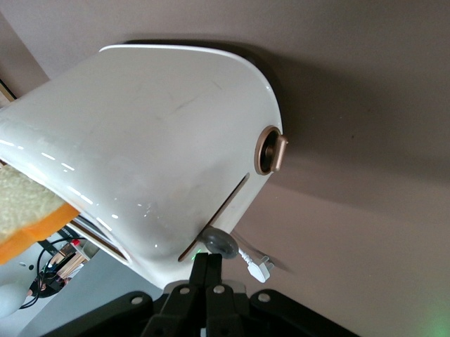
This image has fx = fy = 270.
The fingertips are 0.144 m off the table.
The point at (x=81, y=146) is 0.142 m above the table.
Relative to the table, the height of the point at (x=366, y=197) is 0.000 m.
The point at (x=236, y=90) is 0.045 m above the table.
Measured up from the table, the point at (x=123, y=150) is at 0.132 m.
